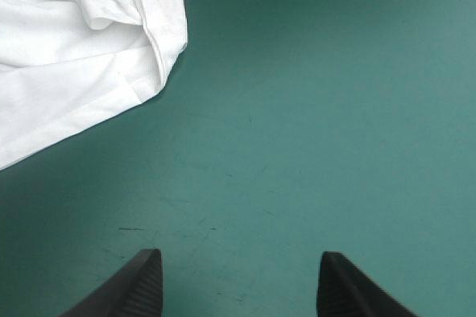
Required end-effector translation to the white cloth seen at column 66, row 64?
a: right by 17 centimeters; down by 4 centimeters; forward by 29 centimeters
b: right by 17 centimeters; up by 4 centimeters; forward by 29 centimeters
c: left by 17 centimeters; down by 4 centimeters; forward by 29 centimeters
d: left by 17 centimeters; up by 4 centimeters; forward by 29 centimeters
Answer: d
